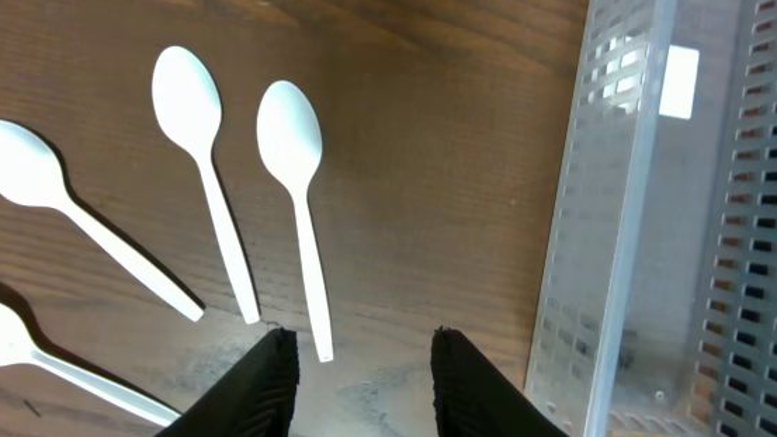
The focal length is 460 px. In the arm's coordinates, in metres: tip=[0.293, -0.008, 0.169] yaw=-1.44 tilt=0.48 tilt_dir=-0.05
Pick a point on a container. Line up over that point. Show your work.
Container: pixel (669, 347)
Spot straight below the gripper: (327, 253)
Gap right in the picture ~ 0.223 m
Gap up in the picture ~ -0.061 m
Picture right, in the arm's axes = (cos(yaw), sin(yaw)) = (cos(-1.44), sin(-1.44)) = (0.130, -0.991)
Picture up, in the arm's axes = (-sin(yaw), cos(yaw)) = (0.991, 0.130)
Move = gap right * picture right + gap up * picture up = 0.223 * (0.130, -0.991) + (-0.061) * (0.991, 0.130) = (-0.031, -0.229) m
Goal = tip + move = (0.293, -0.008) + (-0.031, -0.229) = (0.262, -0.237) m
Length of the move = sqrt((-0.031)**2 + (-0.229)**2) = 0.231 m
Lined up already (within 0.02 m)? 0.231 >= 0.02, so no
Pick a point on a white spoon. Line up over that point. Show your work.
White spoon: pixel (184, 92)
Spot straight below the gripper: (327, 253)
Gap right in the picture ~ -0.086 m
Gap up in the picture ~ 0.095 m
Picture right, in the arm's axes = (cos(yaw), sin(yaw)) = (cos(-1.44), sin(-1.44)) = (0.130, -0.991)
Picture up, in the arm's axes = (-sin(yaw), cos(yaw)) = (0.991, 0.130)
Move = gap right * picture right + gap up * picture up = -0.086 * (0.130, -0.991) + 0.095 * (0.991, 0.130) = (0.083, 0.098) m
Goal = tip + move = (0.293, -0.008) + (0.083, 0.098) = (0.376, 0.090) m
Length of the move = sqrt(0.083**2 + 0.098**2) = 0.128 m
Lined up already (within 0.02 m)? 0.128 >= 0.02, so no
